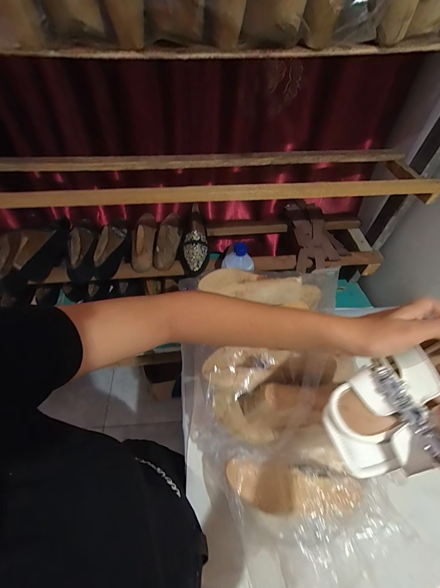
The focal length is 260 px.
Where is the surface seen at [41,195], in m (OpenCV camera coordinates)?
(-0.344, -0.189, 0.504)

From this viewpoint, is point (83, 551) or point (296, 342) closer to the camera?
point (83, 551)

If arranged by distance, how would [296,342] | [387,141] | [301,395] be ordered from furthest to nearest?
[387,141] > [301,395] > [296,342]

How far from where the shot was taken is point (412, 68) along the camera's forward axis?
2.247ft

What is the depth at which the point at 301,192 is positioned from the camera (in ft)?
1.901

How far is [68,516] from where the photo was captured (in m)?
0.173

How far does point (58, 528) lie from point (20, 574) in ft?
0.095

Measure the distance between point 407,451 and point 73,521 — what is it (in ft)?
0.883

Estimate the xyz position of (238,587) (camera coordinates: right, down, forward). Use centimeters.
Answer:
(2.9, 45.3, 40.4)

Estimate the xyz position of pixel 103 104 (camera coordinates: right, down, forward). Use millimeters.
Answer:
(-284, -461, 637)

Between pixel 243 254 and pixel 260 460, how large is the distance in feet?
1.436

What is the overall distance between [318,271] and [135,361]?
913 mm

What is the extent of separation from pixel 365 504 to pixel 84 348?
0.472 m

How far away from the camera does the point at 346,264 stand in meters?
0.807

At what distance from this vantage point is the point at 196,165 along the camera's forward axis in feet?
2.176

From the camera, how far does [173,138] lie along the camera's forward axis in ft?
2.846

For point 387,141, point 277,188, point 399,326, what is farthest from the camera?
point 387,141

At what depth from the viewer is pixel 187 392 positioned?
58.4 cm

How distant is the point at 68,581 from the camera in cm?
15.2

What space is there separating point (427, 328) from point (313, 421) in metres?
0.219

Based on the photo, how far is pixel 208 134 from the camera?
32.05 inches

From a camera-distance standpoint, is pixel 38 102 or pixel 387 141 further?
pixel 387 141
